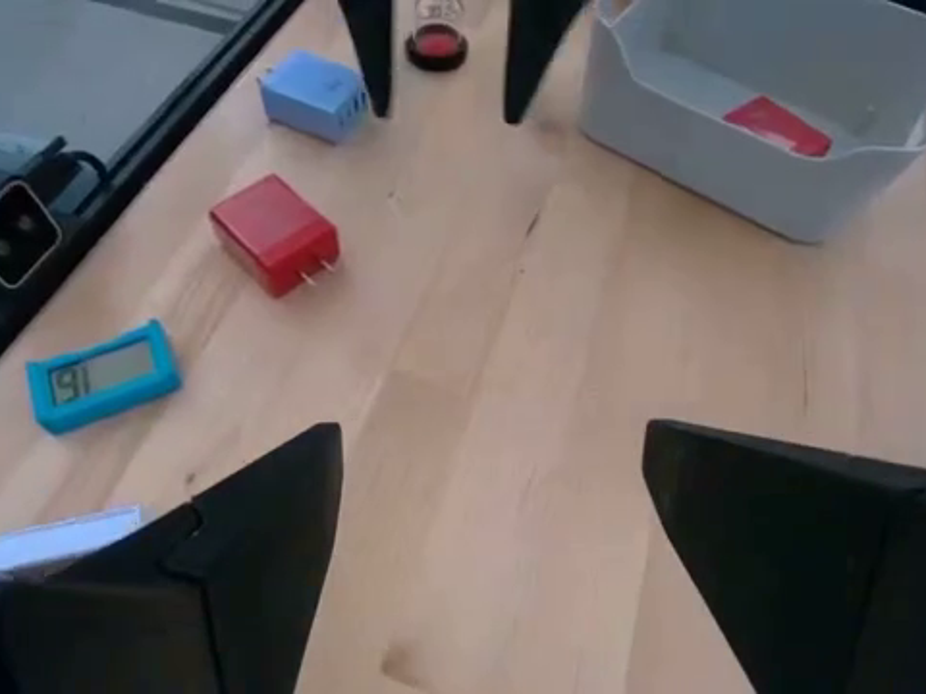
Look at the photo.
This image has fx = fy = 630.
Tell me the distance from the viewpoint to the grey bin at pixel (855, 60). Give it in inches.
Answer:
16.1
To have my jaws aim straight at the grey bin at pixel (855, 60), which way in my camera view: up or down?
Answer:
up
Would a 30 inches advance of the TCP along its approach vector fall short of the red sand timer at pixel (435, 41)?
Answer:
no
Sideways move to line up with the grey bin at pixel (855, 60), please. Give it in inches. Positive means right.
Answer:
10.2
In the wrist camera, up or down from the end effector centerline, how far is the red sand timer at pixel (435, 41)? Give it in inches. Count down as positive.
Answer:
-4.1
I need to line up with the red sand timer at pixel (435, 41). How far sideways? Give it in inches. Positive means right.
Answer:
-0.7
